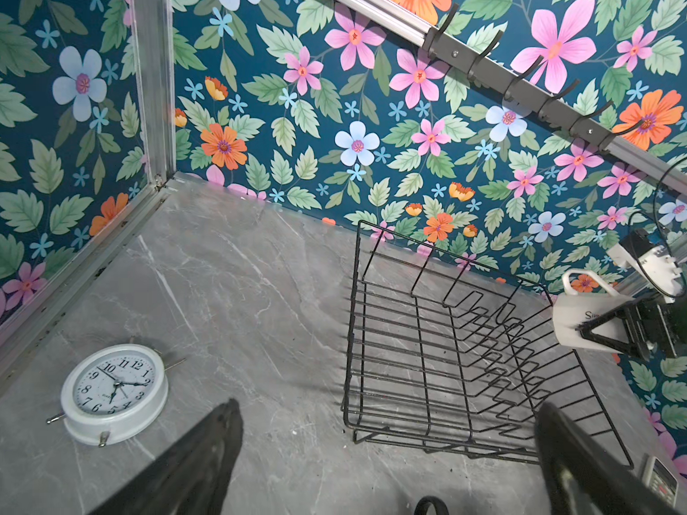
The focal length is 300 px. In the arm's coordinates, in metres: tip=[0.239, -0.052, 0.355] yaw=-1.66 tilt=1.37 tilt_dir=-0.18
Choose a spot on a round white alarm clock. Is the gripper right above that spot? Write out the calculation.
Round white alarm clock: at (114, 392)
Spot straight below the gripper: below the image
Gap right in the image ≈ -0.174 m
Gap up in the image ≈ 0.117 m
Image right, in the arm's axes = (cos(yaw), sin(yaw)) = (cos(-1.66), sin(-1.66)) = (-0.089, -0.996)
Image up, in the arm's axes = (-sin(yaw), cos(yaw)) = (0.996, -0.089)
Move = gap right * image right + gap up * image up = -0.174 * (-0.089, -0.996) + 0.117 * (0.996, -0.089) = (0.132, 0.163) m
New position = tip + move = (0.239, -0.052) + (0.132, 0.163) = (0.371, 0.111) m
Distance to move = sqrt(0.132^2 + 0.163^2) = 0.210 m
Lined up (within 0.02 m)? 0.210 >= 0.02, so no
